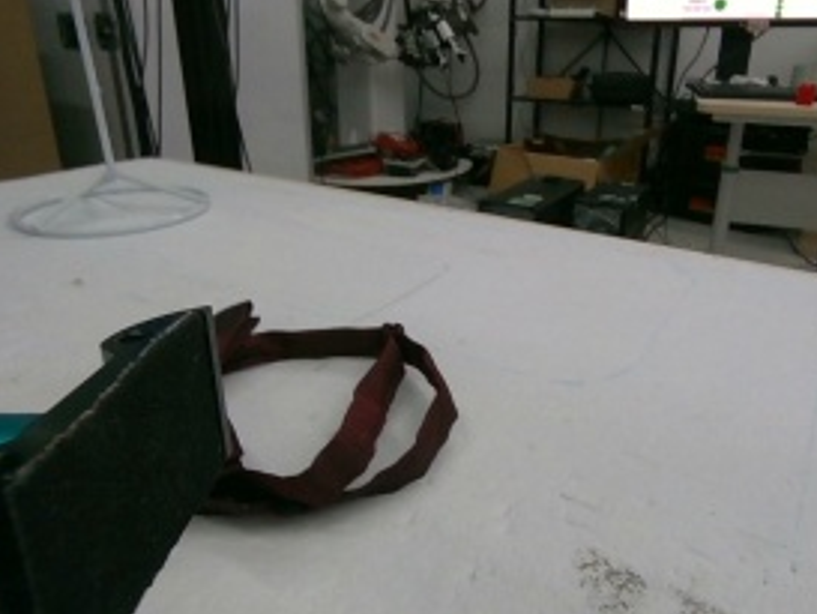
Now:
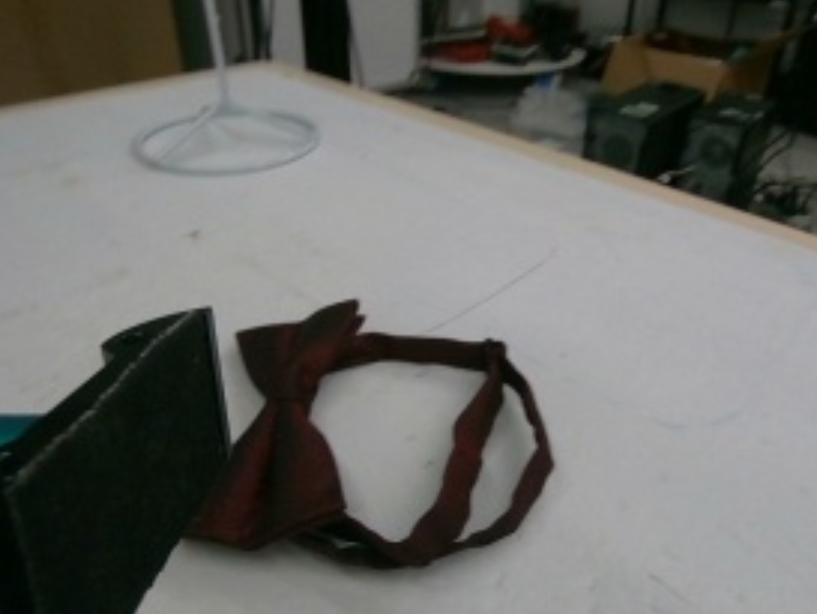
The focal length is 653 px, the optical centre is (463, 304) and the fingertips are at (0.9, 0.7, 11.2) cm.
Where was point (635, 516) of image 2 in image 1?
[543, 452]
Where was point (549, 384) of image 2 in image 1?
[449, 364]
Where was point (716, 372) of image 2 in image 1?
[607, 341]
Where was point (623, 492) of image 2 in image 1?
[530, 435]
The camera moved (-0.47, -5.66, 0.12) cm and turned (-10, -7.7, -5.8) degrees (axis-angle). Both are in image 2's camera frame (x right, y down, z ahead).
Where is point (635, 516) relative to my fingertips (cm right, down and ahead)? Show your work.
Match in image 1: (543, 452)
Lens distortion: small
With the camera's turn undone = (543, 452) rotated by (10, 7.7, 5.8) degrees = (621, 349)
Disparity in y = 349 - 516 = -167 px
Pixels from centre = 349 - 304 = 45 px
Depth = (focal length · move down - pixels from centre · move ahead) / disparity = (653 · (-5.66) - 45 · 0.12) / (-167) = (-3695.98 - 5.4) / (-167) = -3701.38 / (-167) = 22.2 cm
Right of the camera = (x - centre x) · depth / focal length = (635 - 463) · 22.2 / 653 = 5.8 cm
Down from the camera = (y - centre y) · depth / focal length = (516 - 304) · 22.2 / 653 = 7.2 cm
From the fingertips = (right, down, depth) - fingertips = (5.8, 7.2, 22.2) - (0.9, 0.7, 11.2) = (4.9, 6.5, 11.0) cm
Between the fingers? no
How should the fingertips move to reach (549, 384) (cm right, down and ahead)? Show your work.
Match in image 1: (449, 364)
Lens distortion: small
With the camera's turn undone = (449, 364) rotated by (10, 7.7, 5.8) degrees = (537, 253)
Disparity in y = 253 - 384 = -131 px
Pixels from centre = 253 - 304 = -51 px
Depth = (focal length · move down - pixels from centre · move ahead) / disparity = (653 · (-5.66) - (-51) · 0.12) / (-131) = (-3695.98 - (-6.12)) / (-131) = -3689.86 / (-131) = 28.2 cm
Right of the camera = (x - centre x) · depth / focal length = (549 - 463) · 28.2 / 653 = 3.7 cm
Down from the camera = (y - centre y) · depth / focal length = (384 - 304) · 28.2 / 653 = 3.5 cm
From the fingertips = (right, down, depth) - fingertips = (3.7, 3.5, 28.2) - (0.9, 0.7, 11.2) = (2.8, 2.8, 17.0) cm
Between the fingers? no
